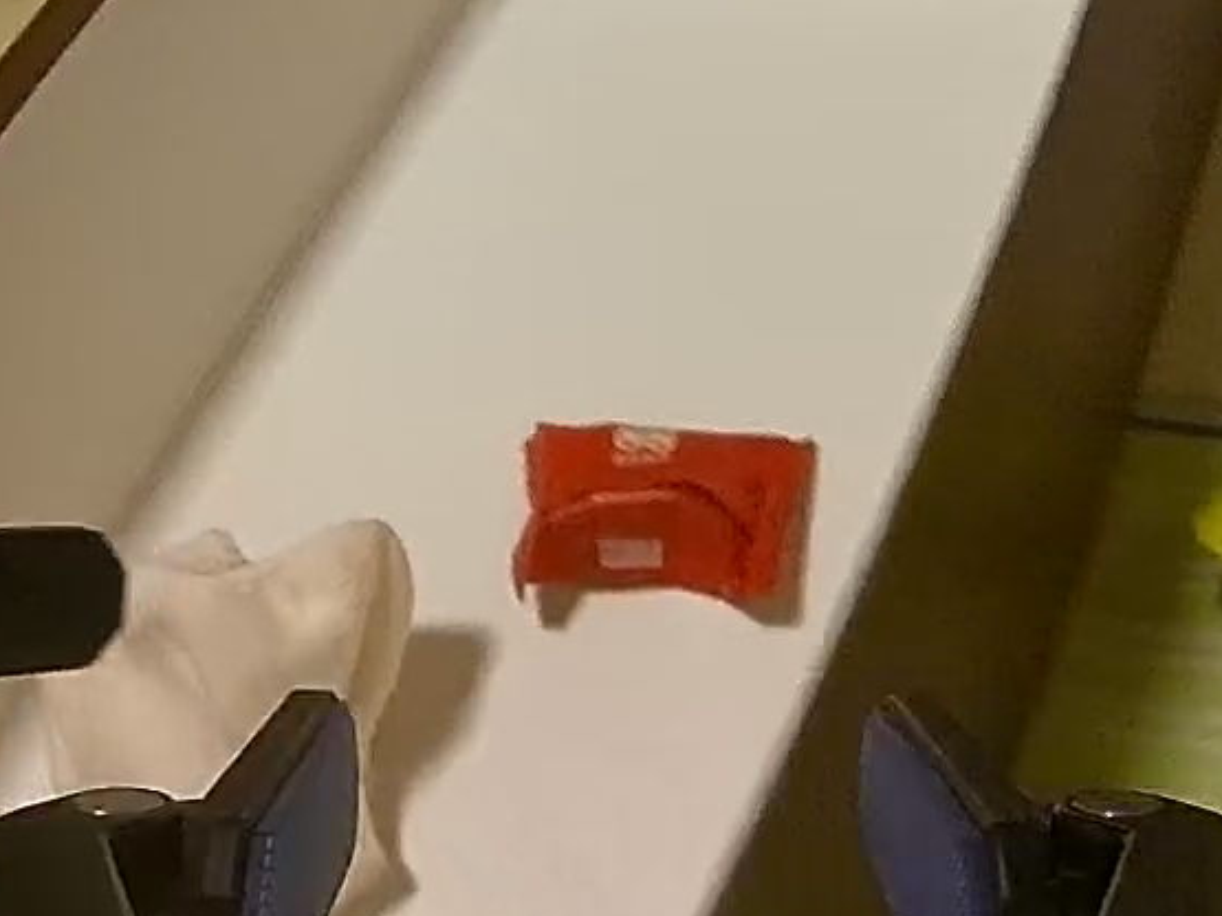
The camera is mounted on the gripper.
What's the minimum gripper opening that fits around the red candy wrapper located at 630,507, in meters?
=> 0.034 m.
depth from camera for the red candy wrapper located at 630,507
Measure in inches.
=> 13.7 in.
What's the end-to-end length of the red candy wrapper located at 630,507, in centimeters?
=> 6.0 cm.
